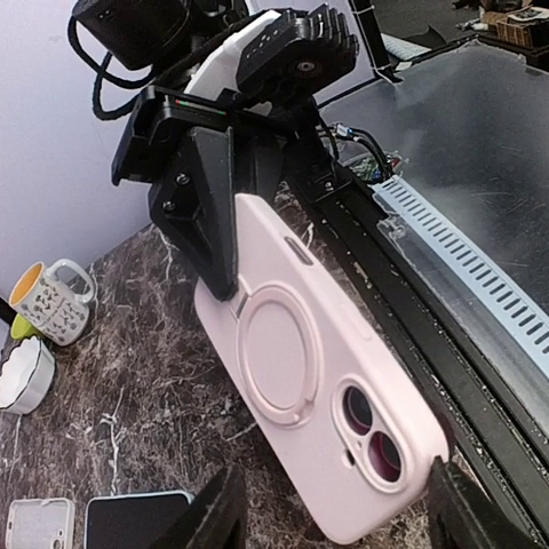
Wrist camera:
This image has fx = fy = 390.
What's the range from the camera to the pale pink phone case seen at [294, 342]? The estimated depth of the pale pink phone case from the camera is 0.142 m.
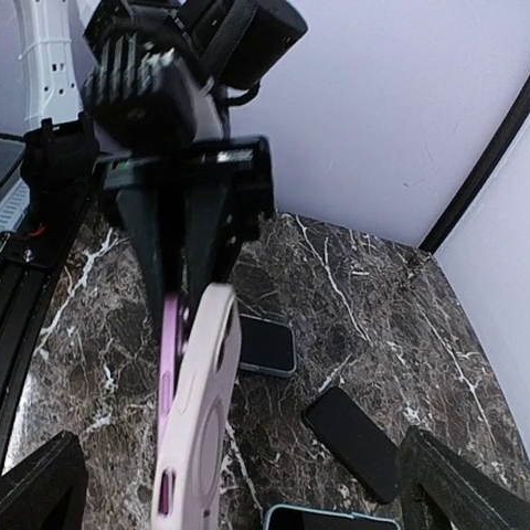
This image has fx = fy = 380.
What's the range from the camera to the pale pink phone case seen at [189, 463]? The estimated depth of the pale pink phone case seen at [189, 463] from the camera is 0.129 m.
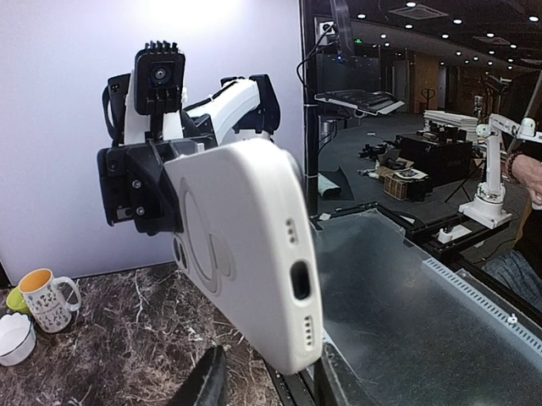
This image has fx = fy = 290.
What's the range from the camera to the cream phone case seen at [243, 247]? The estimated depth of the cream phone case from the camera is 0.082 m.
